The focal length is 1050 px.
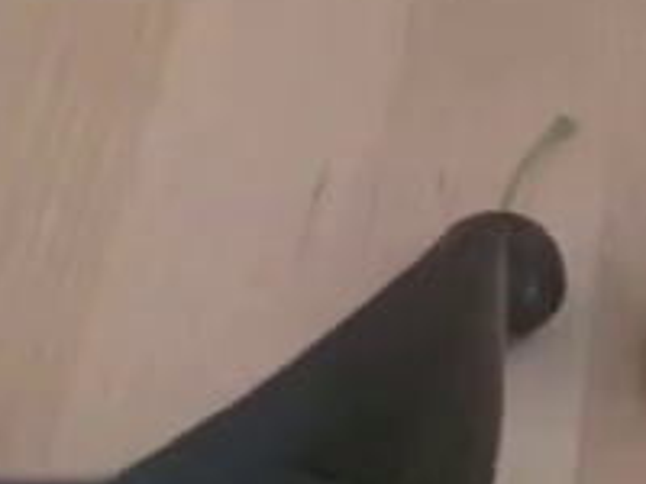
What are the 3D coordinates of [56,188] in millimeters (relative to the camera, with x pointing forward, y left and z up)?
(214, 49, 11)

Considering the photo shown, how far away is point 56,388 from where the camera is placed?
204 millimetres

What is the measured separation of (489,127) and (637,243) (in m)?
0.040

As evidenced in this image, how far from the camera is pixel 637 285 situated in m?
0.210

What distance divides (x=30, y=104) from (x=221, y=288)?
53mm

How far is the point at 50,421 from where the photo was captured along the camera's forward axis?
0.203m

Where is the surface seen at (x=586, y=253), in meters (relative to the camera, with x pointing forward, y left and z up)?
(0.211, -0.054, -0.003)

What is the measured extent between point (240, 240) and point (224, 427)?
146 millimetres

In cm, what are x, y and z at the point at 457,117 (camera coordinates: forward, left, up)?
(21.9, -2.8, 2.6)

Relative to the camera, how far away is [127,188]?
0.214m

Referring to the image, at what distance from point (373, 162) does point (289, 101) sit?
0.022 metres

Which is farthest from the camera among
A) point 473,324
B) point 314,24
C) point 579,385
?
point 314,24

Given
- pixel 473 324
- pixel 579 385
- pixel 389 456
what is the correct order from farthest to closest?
pixel 579 385 → pixel 473 324 → pixel 389 456

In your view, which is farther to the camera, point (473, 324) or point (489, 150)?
point (489, 150)

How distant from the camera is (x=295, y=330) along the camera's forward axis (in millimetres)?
207

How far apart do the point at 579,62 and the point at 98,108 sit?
0.100 metres

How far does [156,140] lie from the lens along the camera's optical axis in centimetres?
21.7

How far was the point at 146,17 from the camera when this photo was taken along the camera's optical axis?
0.736 feet

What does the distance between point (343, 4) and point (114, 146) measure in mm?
55

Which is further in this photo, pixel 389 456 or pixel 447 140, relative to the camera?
pixel 447 140

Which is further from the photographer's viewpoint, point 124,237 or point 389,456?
point 124,237

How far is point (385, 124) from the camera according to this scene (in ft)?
0.717

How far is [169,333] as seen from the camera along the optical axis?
0.679 ft
